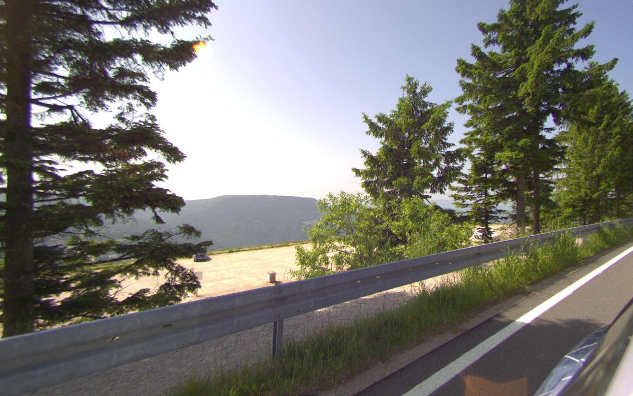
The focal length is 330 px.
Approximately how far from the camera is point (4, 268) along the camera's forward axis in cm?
533

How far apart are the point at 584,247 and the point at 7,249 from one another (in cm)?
1199

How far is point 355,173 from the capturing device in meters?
12.7

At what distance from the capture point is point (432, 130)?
11.5 m

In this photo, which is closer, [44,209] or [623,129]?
[44,209]

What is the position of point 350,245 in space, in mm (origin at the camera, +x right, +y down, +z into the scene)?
(898, 1170, 7733)

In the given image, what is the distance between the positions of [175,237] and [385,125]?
886 cm

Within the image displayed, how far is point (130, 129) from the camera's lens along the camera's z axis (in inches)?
204

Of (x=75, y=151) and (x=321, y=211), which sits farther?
(x=321, y=211)

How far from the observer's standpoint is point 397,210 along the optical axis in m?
10.2

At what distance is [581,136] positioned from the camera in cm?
2894

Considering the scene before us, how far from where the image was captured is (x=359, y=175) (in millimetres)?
12898

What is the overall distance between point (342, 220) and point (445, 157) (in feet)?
20.6

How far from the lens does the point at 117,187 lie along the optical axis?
473 cm

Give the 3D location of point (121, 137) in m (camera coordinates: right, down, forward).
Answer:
(-3.26, -0.93, 5.60)

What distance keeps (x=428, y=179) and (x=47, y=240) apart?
10.4 m

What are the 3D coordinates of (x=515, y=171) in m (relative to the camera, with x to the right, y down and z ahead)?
(10.47, -1.11, 16.90)

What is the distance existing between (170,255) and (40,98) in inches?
1721

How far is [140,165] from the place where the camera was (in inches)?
302

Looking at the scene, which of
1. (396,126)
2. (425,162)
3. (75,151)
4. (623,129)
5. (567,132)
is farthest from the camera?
(567,132)

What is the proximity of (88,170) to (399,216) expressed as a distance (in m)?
8.53

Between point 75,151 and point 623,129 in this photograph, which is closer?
point 75,151

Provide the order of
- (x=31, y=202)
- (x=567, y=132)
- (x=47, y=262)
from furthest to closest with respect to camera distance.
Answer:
(x=567, y=132) → (x=47, y=262) → (x=31, y=202)
